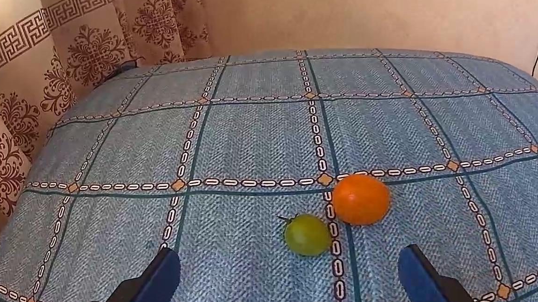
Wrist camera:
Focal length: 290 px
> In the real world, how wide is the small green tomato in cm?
3.2 cm
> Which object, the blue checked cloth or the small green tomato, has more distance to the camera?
The blue checked cloth
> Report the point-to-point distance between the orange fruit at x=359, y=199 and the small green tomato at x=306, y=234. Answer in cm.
4.4 cm
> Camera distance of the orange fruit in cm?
19.3 cm
